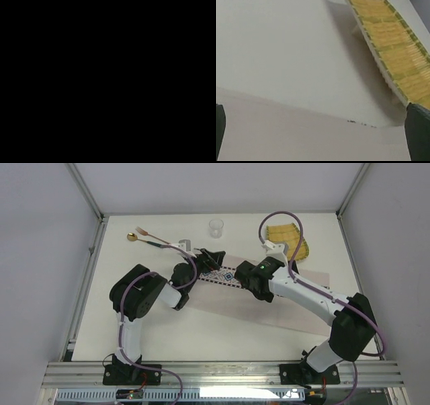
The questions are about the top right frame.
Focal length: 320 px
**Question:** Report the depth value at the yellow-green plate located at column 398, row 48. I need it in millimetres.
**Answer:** around 494 millimetres

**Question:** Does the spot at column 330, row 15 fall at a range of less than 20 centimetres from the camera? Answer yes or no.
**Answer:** no

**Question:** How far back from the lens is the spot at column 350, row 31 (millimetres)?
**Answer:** around 447 millimetres

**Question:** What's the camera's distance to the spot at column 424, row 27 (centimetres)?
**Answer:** around 69.9 centimetres

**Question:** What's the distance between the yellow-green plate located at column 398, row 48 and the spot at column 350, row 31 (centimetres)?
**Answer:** around 9.2 centimetres

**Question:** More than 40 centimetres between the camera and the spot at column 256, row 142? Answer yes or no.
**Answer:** no

